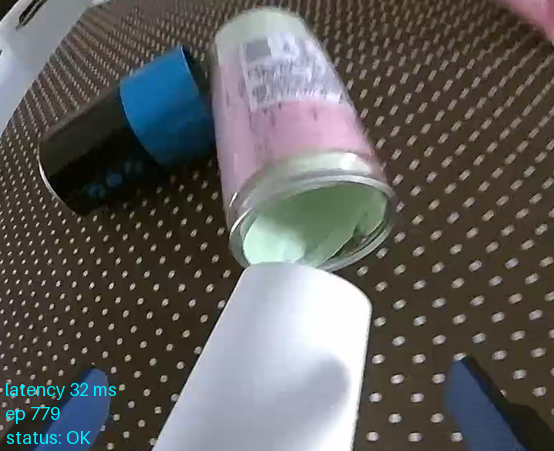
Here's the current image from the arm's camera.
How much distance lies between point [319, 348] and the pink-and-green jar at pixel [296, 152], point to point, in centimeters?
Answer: approx. 6.9cm
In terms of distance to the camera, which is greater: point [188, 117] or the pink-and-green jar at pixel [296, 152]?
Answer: point [188, 117]
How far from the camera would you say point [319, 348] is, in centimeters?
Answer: approx. 12.7cm
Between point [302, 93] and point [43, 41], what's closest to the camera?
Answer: point [302, 93]
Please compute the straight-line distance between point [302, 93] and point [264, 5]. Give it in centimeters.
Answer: approx. 22.6cm
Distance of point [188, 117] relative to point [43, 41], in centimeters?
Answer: approx. 135.2cm
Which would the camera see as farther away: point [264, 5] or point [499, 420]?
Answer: point [264, 5]
